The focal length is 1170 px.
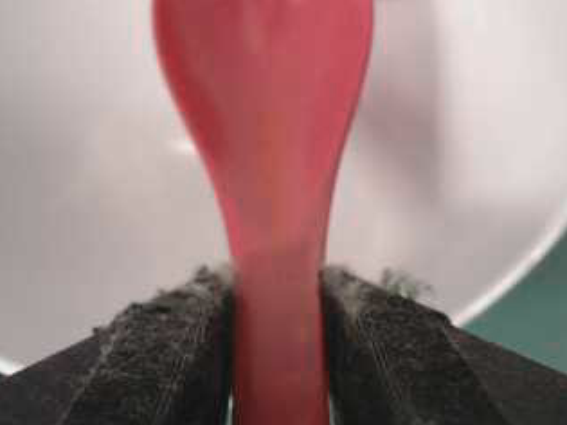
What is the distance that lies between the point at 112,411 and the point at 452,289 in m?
0.090

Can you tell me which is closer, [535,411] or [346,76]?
[535,411]

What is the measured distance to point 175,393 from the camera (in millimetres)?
98

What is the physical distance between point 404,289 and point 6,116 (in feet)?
0.261

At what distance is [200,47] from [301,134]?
0.069 ft

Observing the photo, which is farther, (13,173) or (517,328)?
(517,328)

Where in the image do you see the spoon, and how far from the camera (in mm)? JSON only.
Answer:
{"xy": [263, 29], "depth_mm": 162}

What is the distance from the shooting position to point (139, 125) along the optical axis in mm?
214

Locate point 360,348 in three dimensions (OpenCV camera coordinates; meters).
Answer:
(0.008, 0.013, 0.114)

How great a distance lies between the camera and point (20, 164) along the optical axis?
8.15 inches

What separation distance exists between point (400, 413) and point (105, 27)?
0.135 metres

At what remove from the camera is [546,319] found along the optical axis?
23.8cm

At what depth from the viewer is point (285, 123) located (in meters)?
0.154

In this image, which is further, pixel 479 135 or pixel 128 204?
pixel 128 204

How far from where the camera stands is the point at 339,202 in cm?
19.4

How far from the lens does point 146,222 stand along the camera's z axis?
0.678 ft

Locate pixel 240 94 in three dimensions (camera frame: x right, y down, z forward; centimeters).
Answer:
(-0.6, -1.6, 15.7)

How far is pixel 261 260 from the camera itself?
141 millimetres
